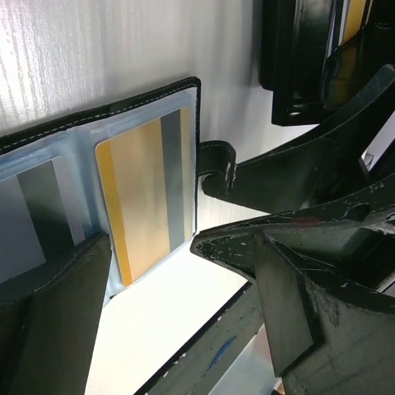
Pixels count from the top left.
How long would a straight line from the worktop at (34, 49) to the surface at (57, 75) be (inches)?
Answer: 0.4 inches.
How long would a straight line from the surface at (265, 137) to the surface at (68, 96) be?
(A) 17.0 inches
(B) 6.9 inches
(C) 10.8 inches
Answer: (B) 6.9 inches
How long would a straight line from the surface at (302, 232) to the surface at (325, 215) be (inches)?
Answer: 0.5 inches.
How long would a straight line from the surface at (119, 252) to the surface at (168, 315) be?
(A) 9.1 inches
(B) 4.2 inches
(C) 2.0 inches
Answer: (B) 4.2 inches
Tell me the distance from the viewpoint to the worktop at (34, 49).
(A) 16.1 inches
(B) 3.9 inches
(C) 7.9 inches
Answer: (B) 3.9 inches
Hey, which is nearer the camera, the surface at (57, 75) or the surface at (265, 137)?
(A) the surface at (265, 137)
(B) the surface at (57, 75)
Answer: (B) the surface at (57, 75)
